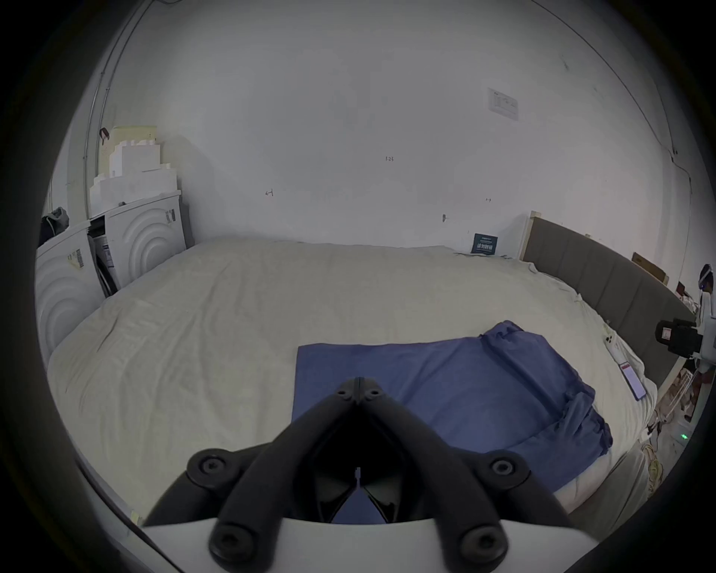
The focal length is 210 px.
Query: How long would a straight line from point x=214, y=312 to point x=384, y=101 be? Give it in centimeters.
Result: 118.8 centimeters
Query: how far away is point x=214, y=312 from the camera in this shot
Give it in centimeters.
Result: 47.3 centimeters
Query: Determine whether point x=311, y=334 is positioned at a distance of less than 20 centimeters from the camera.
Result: nope
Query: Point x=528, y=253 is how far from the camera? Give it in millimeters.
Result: 1009 millimeters
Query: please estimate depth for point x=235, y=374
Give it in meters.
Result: 0.329 meters
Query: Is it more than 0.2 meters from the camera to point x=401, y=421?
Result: nope
